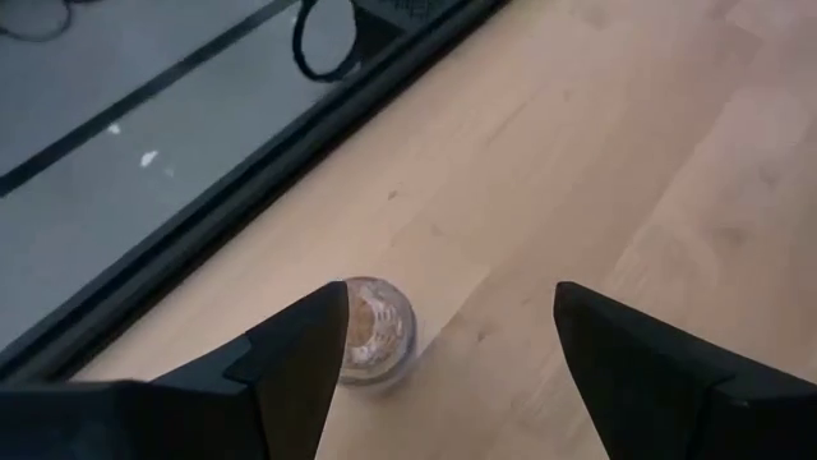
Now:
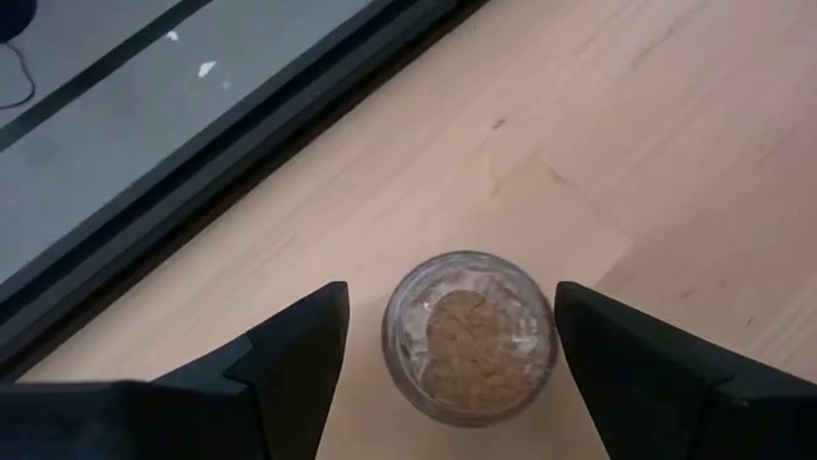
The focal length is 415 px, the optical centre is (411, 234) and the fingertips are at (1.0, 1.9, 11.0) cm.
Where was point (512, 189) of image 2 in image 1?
[405, 240]
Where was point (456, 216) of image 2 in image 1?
[366, 262]
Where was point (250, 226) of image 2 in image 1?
[214, 282]
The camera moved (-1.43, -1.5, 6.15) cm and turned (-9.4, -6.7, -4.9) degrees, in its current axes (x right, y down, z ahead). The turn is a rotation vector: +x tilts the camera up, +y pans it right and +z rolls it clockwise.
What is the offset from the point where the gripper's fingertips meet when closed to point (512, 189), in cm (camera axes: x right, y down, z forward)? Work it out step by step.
In image 1: (405, 240)
Lens distortion: small
Without the rotation = (405, 240) rotated by (9.4, 6.7, 4.9) degrees = (456, 173)
Parallax in x = 456 − 512 = -56 px
Pixels from centre = 456 − 411 = 45 px
Depth = (focal length × move right − pixels from centre × move ahead) / parallax = (415 × (-1.43) − 45 × 6.15) / (-56) = (-593.45 − 276.75) / (-56) = -870.2 / (-56) = 15.5 cm
Right of the camera = (x − centre x) × depth / focal length = (512 − 411) × 15.5 / 415 = 3.8 cm
Down from the camera = (y − centre y) × depth / focal length = (189 − 234) × 15.5 / 415 = -1.7 cm
From the fingertips = (right, down, depth) − fingertips = (3.8, -1.7, 15.5) − (1.0, 1.9, 11.0) = (2.8, -3.6, 4.5) cm
Would closing now pinch that exact spot? no
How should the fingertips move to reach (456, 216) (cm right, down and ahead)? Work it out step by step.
In image 1: (366, 262)
Lens distortion: small
Without the rotation = (366, 262) rotated by (9.4, 6.7, 4.9) degrees = (415, 192)
Parallax in x = 415 − 456 = -41 px
Pixels from centre = 415 − 411 = 4 px
Depth = (focal length × move right − pixels from centre × move ahead) / parallax = (415 × (-1.43) − 4 × 6.15) / (-41) = (-593.45 − 24.6) / (-41) = -618.05 / (-41) = 15.1 cm
Right of the camera = (x − centre x) × depth / focal length = (456 − 411) × 15.1 / 415 = 1.6 cm
Down from the camera = (y − centre y) × depth / focal length = (216 − 234) × 15.1 / 415 = -0.7 cm
From the fingertips = (right, down, depth) − fingertips = (1.6, -0.7, 15.1) − (1.0, 1.9, 11.0) = (0.6, -2.6, 4.1) cm
Would closing now pinch that exact spot? no
